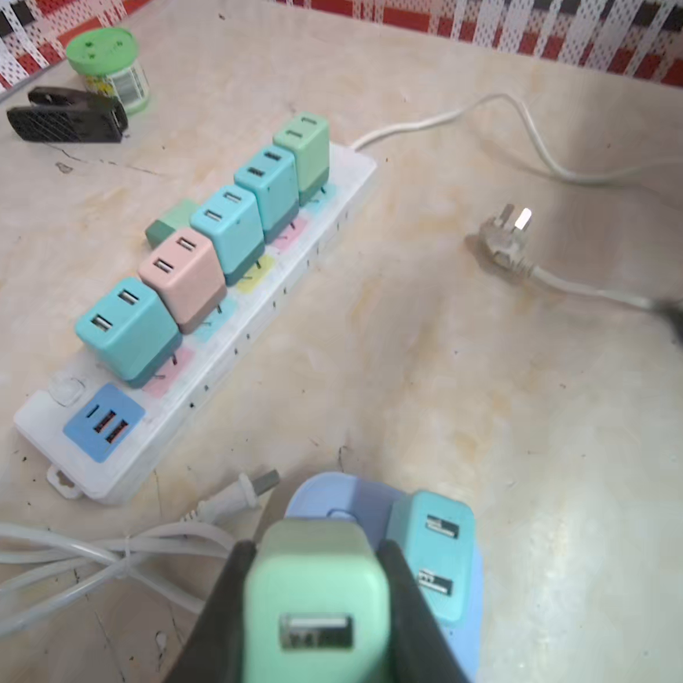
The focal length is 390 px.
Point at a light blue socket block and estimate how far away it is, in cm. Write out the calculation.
Location: (128, 329)
Edge pixels: (101, 299), (162, 362)
Apparent size = √((162 − 101)² + (362 − 299)²) = 88 px
Physical size ≈ 4.6 cm
Distance from the camera = focal length × physical size ÷ apparent size = 390 × 4.6 ÷ 88 = 20.4 cm
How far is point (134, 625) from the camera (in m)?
0.199
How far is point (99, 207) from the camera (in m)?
0.352
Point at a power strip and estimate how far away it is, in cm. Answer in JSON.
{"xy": [212, 349], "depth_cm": 24.2}
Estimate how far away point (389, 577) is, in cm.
8.0
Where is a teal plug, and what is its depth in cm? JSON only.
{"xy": [429, 529], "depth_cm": 14.9}
